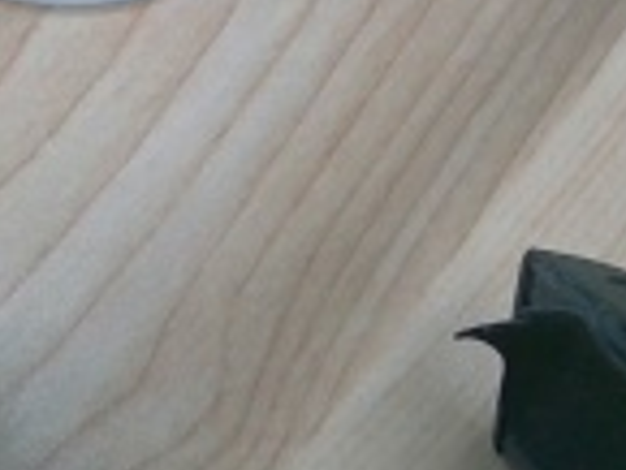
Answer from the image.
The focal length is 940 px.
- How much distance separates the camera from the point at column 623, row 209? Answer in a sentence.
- The camera sees the point at column 623, row 209 at a depth of 0.129 meters.
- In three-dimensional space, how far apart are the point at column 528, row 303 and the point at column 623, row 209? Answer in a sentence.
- As the crow flies, the point at column 528, row 303 to the point at column 623, row 209 is 0.039 meters.
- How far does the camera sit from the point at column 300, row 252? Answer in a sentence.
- Along the camera's viewing axis, the point at column 300, row 252 is 0.118 meters out.
